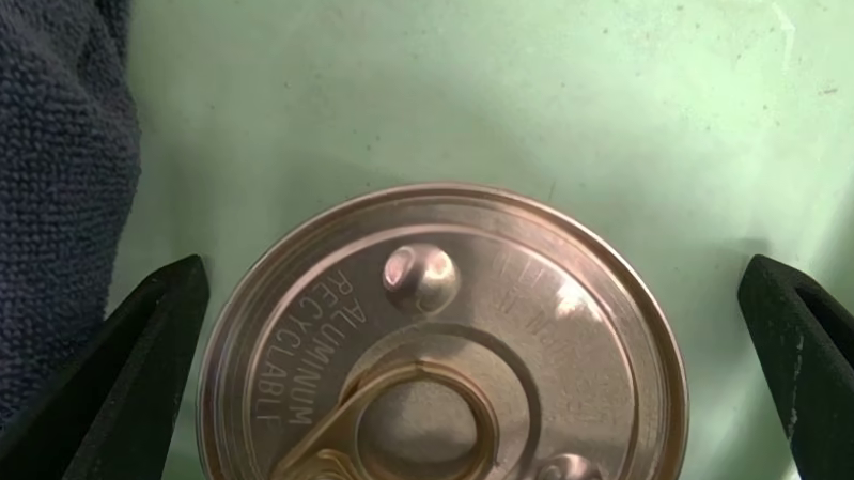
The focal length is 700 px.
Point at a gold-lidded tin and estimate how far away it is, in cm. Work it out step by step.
Position in the image: (444, 393)
Edges: (202, 375), (683, 451)
Span in the image = sqrt((683 - 202)^2 + (451 - 375)^2) = 487 px
True span ≈ 7.5 cm
Distance = focal length * true span / span in the image = 700 * 7.5 / 487 = 10.8 cm
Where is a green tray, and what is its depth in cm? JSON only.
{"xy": [725, 86], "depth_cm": 12.3}
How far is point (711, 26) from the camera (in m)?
0.121
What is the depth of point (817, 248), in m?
0.128
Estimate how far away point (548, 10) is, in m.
0.121
